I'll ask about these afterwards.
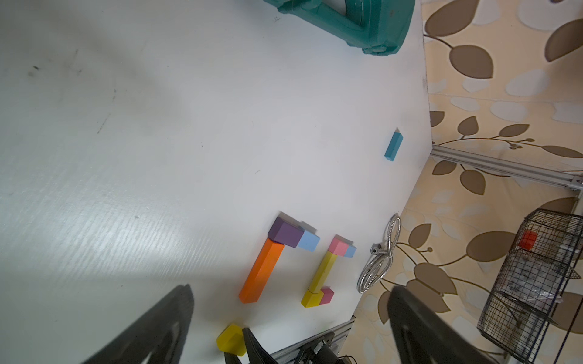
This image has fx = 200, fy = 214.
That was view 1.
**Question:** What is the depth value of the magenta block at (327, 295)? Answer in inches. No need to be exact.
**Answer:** 19

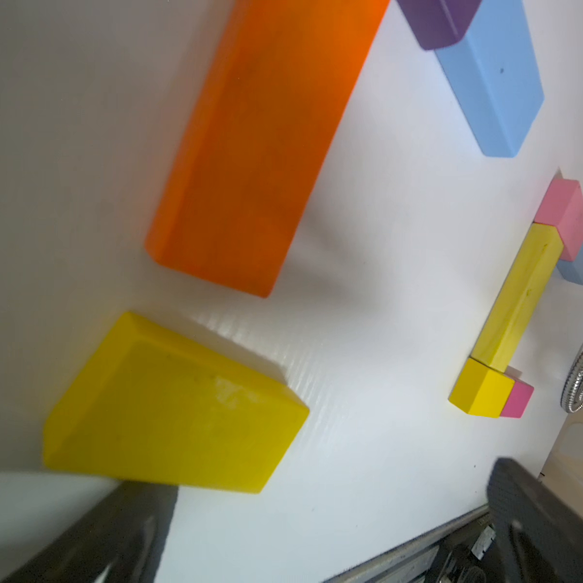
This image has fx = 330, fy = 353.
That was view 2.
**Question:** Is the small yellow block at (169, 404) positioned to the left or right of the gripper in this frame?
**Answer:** left

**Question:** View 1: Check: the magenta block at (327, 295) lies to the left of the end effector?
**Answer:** no

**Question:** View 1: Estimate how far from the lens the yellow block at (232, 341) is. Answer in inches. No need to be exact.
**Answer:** 11

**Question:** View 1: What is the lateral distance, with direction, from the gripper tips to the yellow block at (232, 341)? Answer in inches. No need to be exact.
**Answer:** left: 3

